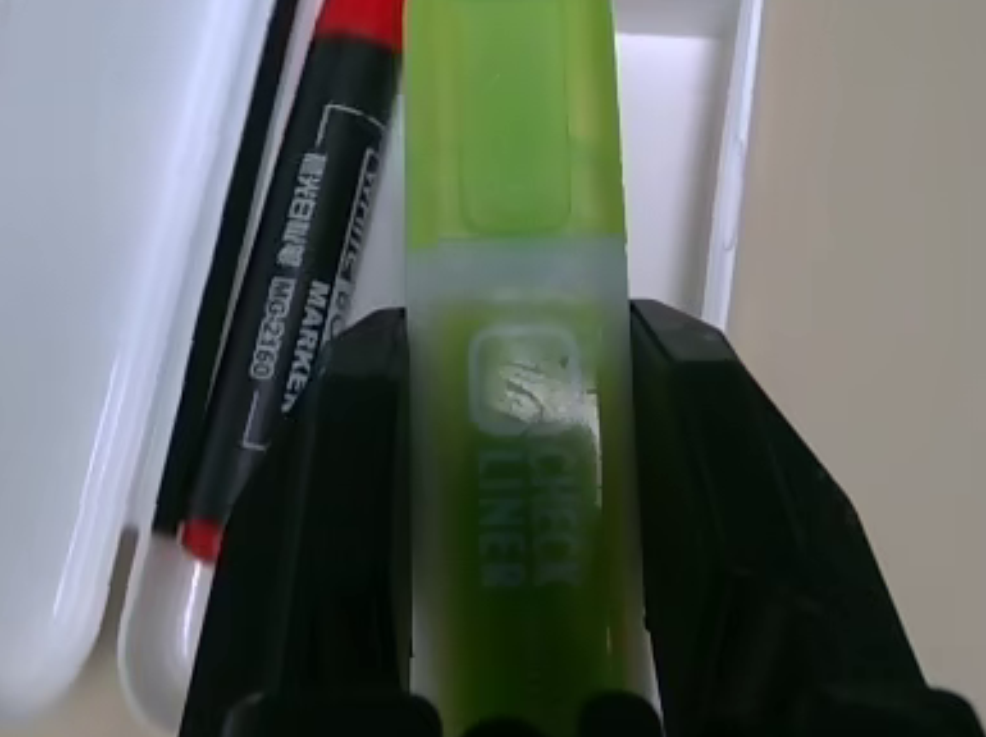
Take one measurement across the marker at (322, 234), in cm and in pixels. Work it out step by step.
True span ≈ 1.8 cm
Edges: (259, 217), (362, 246)
Span in the image = √((362 − 259)² + (246 − 217)²) = 107 px
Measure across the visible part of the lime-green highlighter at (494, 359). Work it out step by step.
True span ≈ 2.2 cm
Edges: (409, 364), (629, 352)
Span in the image = √((629 − 409)² + (364 − 352)²) = 220 px
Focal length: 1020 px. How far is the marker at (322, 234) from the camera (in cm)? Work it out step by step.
Distance from the camera = focal length × true span / span in the image = 1020 × 1.8 / 107 = 17.2 cm
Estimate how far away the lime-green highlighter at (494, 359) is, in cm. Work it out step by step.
Distance from the camera = focal length × true span / span in the image = 1020 × 2.2 / 220 = 10.2 cm
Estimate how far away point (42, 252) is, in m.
0.159
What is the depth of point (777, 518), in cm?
8.1
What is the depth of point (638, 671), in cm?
9.6
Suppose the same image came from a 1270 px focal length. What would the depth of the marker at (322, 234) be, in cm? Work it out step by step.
Distance from the camera = focal length × true span / span in the image = 1270 × 1.8 / 107 = 21.4 cm
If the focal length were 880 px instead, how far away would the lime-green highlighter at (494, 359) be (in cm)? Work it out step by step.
Distance from the camera = focal length × true span / span in the image = 880 × 2.2 / 220 = 8.8 cm
